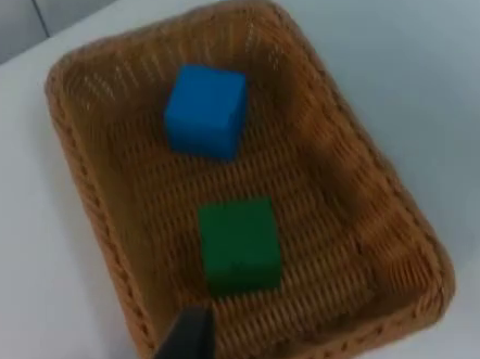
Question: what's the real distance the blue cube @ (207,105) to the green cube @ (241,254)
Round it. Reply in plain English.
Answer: Around 12 centimetres.

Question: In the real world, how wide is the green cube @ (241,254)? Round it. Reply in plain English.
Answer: It measures about 5 centimetres.

